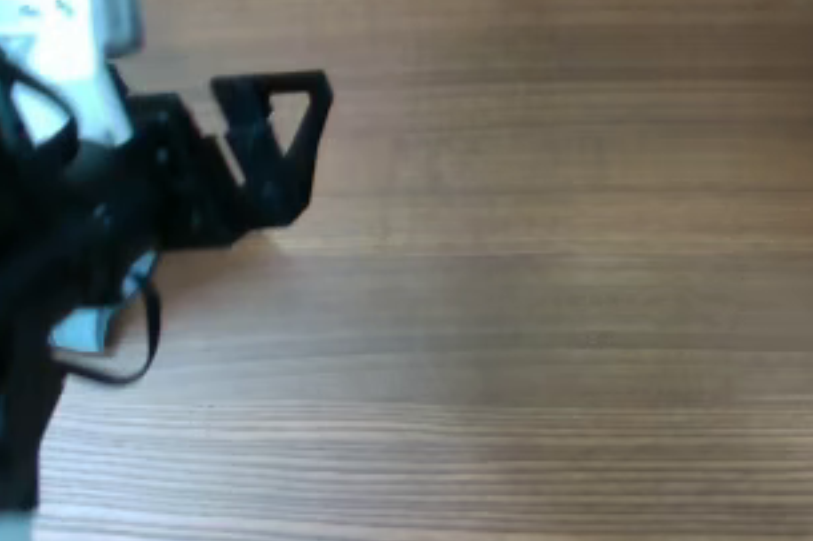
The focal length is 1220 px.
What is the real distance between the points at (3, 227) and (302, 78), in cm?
15.7
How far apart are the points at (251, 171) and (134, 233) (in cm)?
5.6
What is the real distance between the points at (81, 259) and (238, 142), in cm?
8.3
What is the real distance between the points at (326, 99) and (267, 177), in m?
0.075
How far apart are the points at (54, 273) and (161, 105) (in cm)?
17.4
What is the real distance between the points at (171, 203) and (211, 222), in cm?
2.1
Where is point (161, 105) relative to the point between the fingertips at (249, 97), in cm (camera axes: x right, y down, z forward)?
-4.8, 0.2, 1.1
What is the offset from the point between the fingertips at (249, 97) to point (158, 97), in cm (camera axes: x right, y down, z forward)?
-4.9, -0.2, 0.9
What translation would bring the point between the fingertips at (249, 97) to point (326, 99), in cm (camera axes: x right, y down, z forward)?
4.5, 0.6, -2.6
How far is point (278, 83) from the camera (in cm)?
54.9
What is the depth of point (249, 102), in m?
0.522
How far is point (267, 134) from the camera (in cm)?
52.8
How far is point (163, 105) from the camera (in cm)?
63.1
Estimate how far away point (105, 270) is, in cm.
50.9
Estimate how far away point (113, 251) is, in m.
0.510
